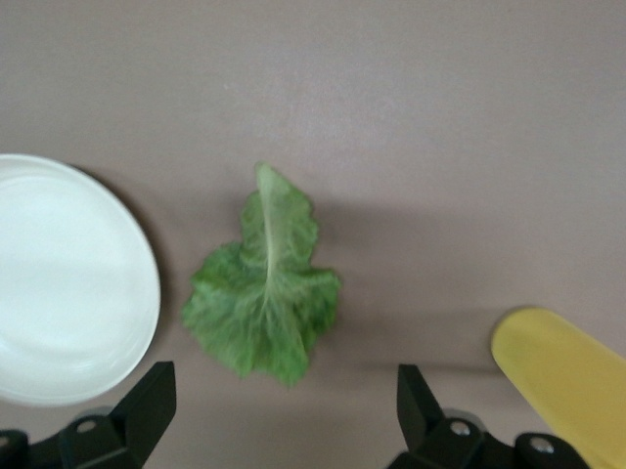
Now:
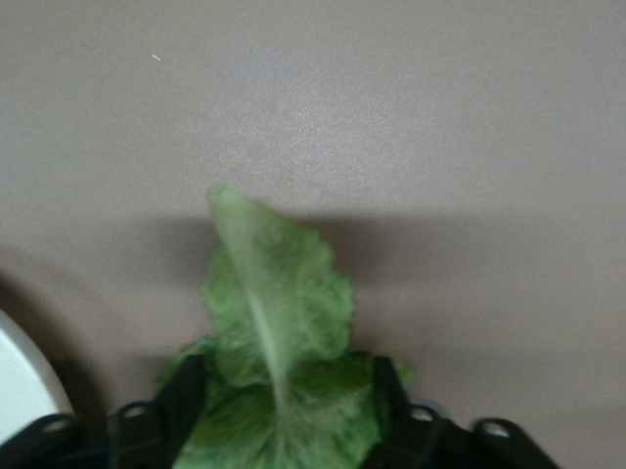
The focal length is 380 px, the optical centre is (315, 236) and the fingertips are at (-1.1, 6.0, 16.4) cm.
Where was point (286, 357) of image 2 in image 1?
[277, 254]
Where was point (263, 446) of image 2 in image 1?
[256, 300]
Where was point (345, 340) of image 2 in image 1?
[309, 254]
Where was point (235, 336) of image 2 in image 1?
[252, 241]
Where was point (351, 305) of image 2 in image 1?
[316, 237]
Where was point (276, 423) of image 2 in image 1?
[265, 289]
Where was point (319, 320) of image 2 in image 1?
[297, 239]
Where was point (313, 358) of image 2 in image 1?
[291, 259]
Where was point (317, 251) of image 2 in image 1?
[302, 204]
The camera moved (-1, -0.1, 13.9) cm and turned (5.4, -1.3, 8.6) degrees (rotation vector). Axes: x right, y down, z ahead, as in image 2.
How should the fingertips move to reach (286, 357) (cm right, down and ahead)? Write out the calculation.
Match in image 1: (277, 254)
Lens distortion: small
With the camera's turn undone = (277, 254) rotated by (-5.4, 1.3, -8.6) degrees = (291, 295)
Parallax in y = 295 - 357 = -62 px
Pixels from centre = 295 - 236 = 59 px
Depth = (focal length · move down - pixels from centre · move ahead) / parallax = (380 · (-0.1) - 59 · 13.9) / (-62) = (-38 - 820.1) / (-62) = -858.1 / (-62) = 13.8 cm
Right of the camera = (x - centre x) · depth / focal length = (286 - 315) · 13.8 / 380 = -1.1 cm
Down from the camera = (y - centre y) · depth / focal length = (357 - 236) · 13.8 / 380 = 4.4 cm
Offset = (right, down, depth) - fingertips = (-1.1, 4.4, 13.8) - (-1.1, 6.0, 16.4) = (0.0, -1.6, -2.6) cm
Between the fingers? no
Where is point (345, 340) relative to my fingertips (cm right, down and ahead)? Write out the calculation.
Match in image 1: (309, 254)
Lens distortion: small
With the camera's turn undone = (309, 254) rotated by (-5.4, 1.3, -8.6) degrees = (323, 290)
Parallax in y = 290 - 340 = -50 px
Pixels from centre = 290 - 236 = 54 px
Depth = (focal length · move down - pixels from centre · move ahead) / parallax = (380 · (-0.1) - 54 · 13.9) / (-50) = (-38 - 750.6) / (-50) = -788.6 / (-50) = 15.8 cm
Right of the camera = (x - centre x) · depth / focal length = (345 - 315) · 15.8 / 380 = 1.2 cm
Down from the camera = (y - centre y) · depth / focal length = (340 - 236) · 15.8 / 380 = 4.3 cm
Offset = (right, down, depth) - fingertips = (1.2, 4.3, 15.8) - (-1.1, 6.0, 16.4) = (2.3, -1.7, -0.6) cm
Between the fingers? maybe
